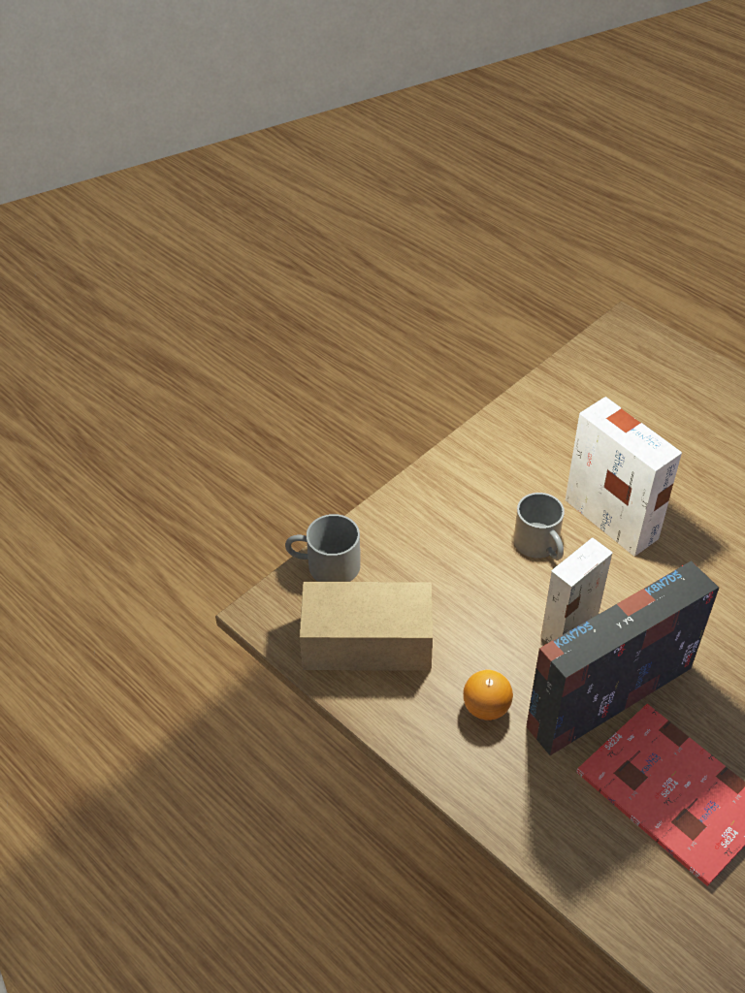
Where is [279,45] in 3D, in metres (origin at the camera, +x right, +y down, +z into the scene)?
(-0.307, -1.496, 3.902)

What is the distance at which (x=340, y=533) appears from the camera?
1934 mm

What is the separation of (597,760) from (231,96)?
295.0 centimetres

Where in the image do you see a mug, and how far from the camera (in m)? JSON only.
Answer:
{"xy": [539, 516], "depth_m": 1.971}

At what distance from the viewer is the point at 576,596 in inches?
68.10

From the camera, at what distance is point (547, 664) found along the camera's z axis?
5.168 feet

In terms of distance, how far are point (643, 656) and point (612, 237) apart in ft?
7.500

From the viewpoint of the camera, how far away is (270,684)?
2.598m

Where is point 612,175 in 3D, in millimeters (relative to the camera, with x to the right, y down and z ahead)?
(791, -1059, 3881)

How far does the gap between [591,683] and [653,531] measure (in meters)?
0.410

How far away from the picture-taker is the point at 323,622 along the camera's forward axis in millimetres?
1752

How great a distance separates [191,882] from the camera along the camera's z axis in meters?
2.299

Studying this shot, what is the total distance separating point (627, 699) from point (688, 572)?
21.4 centimetres

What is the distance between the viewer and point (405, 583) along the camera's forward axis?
5.898 ft

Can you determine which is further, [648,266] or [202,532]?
[648,266]

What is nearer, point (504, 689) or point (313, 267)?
point (504, 689)

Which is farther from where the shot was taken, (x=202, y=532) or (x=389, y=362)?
(x=389, y=362)

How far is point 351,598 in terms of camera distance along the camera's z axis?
1780mm
